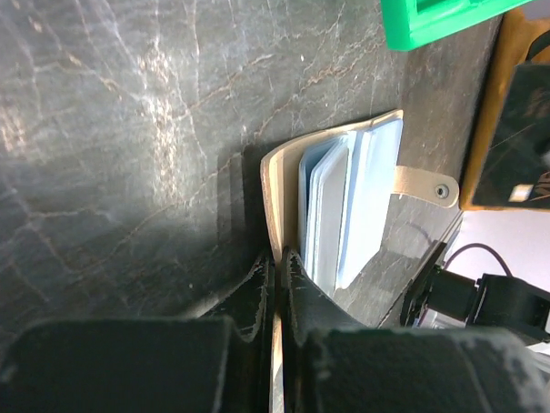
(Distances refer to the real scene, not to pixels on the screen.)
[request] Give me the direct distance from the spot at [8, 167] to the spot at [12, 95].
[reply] My estimate is 1.4 cm.
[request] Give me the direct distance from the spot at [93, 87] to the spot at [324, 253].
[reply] My estimate is 11.4 cm.
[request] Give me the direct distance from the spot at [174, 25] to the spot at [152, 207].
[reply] My estimate is 4.7 cm.
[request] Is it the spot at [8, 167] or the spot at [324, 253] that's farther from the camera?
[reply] Farther: the spot at [324, 253]
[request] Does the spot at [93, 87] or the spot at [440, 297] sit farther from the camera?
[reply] Farther: the spot at [440, 297]
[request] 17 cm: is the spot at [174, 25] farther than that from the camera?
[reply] No
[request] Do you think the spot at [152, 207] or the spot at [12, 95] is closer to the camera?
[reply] The spot at [12, 95], I think.
